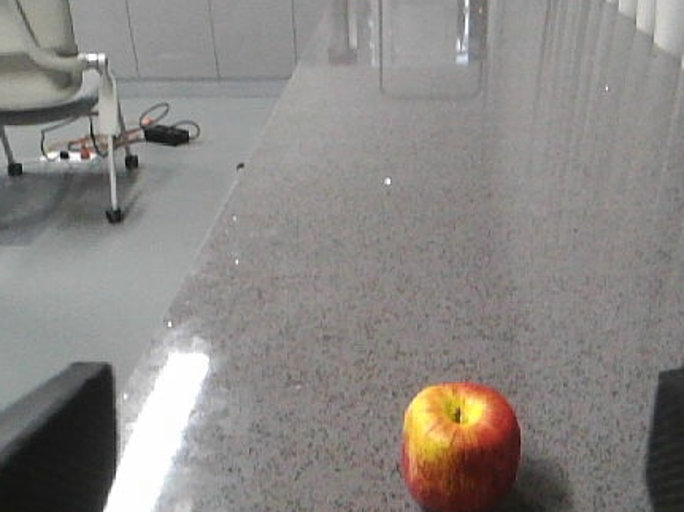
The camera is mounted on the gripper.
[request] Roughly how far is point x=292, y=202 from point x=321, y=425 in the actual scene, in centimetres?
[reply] Somewhere around 38.3 cm.
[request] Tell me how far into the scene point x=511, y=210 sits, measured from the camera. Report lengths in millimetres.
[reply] Point x=511, y=210 sits about 837 mm away.
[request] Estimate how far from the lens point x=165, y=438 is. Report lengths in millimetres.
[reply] It's roughly 547 mm from the lens.
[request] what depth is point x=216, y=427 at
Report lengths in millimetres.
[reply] Close to 554 mm.
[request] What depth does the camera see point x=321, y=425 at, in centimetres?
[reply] 54.7 cm or so.
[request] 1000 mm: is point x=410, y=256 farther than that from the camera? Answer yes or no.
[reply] no
